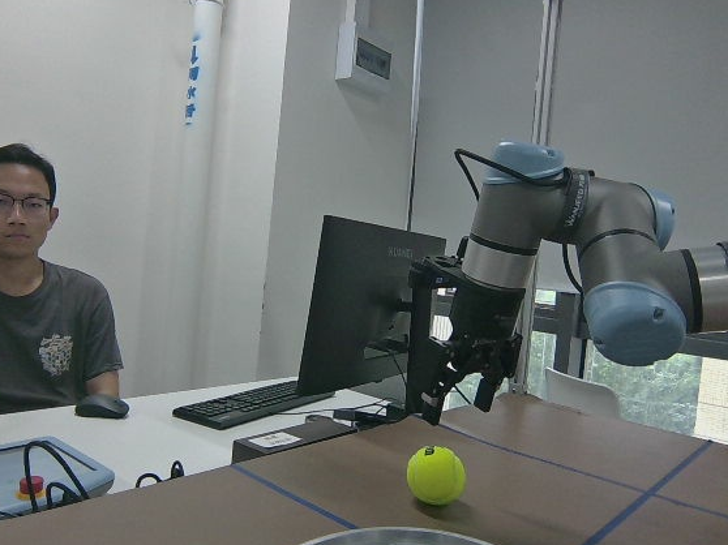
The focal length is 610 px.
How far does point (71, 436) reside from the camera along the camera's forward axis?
109.9 cm

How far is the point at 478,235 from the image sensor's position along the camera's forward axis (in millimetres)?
650

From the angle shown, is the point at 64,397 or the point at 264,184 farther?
the point at 264,184

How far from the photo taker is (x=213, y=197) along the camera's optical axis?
2.557 m

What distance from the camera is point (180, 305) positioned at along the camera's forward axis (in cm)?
251.5

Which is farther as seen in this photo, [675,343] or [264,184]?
[264,184]

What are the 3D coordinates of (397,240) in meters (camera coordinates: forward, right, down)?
(1.238, 0.068, -0.065)

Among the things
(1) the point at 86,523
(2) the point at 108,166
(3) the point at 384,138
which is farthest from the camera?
(3) the point at 384,138

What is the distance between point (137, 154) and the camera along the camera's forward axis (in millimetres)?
2572

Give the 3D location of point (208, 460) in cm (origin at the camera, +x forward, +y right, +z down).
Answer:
(104.9, -27.1, 32.7)

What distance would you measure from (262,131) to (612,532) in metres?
2.048

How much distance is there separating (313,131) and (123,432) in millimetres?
1658

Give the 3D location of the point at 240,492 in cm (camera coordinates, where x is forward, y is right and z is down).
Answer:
(69.5, -14.2, 25.3)

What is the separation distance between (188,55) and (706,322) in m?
2.606

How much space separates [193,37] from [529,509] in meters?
2.302

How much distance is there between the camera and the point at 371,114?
2.807 meters

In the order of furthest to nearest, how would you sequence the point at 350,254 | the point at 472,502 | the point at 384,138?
1. the point at 384,138
2. the point at 350,254
3. the point at 472,502

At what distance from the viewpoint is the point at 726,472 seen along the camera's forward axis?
93.7 centimetres

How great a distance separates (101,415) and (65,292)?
1.401ft

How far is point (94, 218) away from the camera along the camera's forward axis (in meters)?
2.462

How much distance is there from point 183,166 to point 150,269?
49.1 centimetres

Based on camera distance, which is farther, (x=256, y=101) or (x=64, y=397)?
(x=256, y=101)

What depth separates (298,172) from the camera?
247.7 cm
